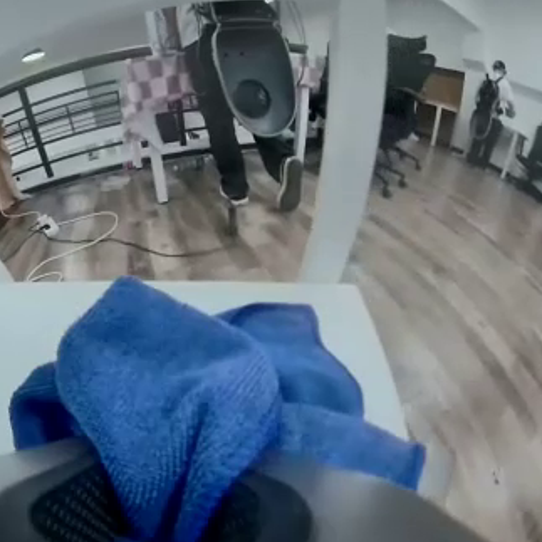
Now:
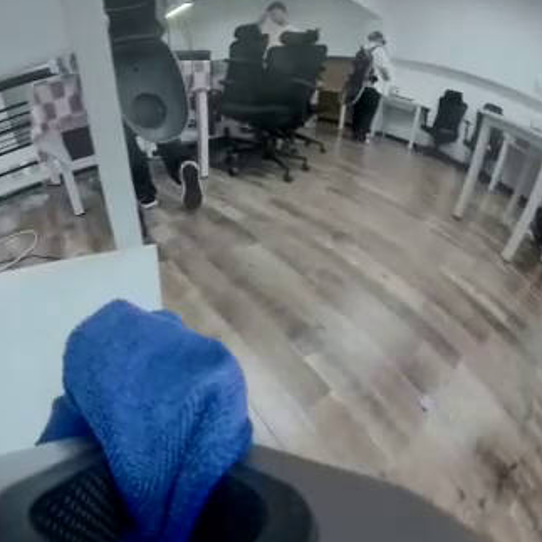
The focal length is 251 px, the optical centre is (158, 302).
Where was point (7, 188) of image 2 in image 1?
[87, 167]
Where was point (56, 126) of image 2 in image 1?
[150, 107]
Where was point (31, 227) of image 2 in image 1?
[111, 209]
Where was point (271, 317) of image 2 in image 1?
hidden
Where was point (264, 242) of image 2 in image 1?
[363, 263]
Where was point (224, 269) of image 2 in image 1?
hidden
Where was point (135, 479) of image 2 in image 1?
on the gripper
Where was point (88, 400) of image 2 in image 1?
on the gripper
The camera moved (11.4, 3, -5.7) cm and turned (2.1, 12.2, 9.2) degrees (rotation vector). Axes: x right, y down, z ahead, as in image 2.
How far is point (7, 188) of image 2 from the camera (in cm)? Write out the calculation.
Match in image 1: (87, 167)
Lens distortion: too large to triangulate
Depth by eye ≈ 202.7 cm
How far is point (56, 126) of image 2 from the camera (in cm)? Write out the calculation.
Match in image 1: (150, 107)
Lens distortion: too large to triangulate
Depth by eye ≈ 106.1 cm
